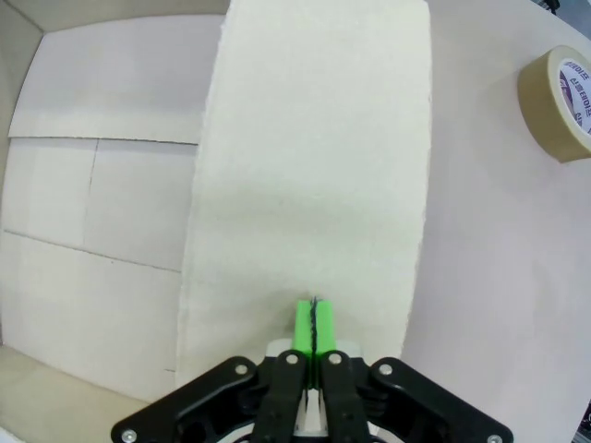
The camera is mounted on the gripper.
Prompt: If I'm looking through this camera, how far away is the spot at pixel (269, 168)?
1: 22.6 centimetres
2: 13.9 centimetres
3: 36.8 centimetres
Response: 2

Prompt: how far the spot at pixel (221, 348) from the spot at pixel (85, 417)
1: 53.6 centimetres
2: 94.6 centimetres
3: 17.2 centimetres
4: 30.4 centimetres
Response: 3

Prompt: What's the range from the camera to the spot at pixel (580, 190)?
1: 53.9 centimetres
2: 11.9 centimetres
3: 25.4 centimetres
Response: 3

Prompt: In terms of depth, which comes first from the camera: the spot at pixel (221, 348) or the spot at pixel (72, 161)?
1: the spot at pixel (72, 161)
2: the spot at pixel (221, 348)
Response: 2

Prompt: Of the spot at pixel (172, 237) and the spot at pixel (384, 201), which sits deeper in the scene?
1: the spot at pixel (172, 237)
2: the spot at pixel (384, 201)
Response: 1

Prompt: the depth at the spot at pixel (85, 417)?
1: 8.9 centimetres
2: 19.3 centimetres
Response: 2

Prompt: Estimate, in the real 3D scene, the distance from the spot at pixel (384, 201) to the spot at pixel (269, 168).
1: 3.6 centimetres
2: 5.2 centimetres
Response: 2

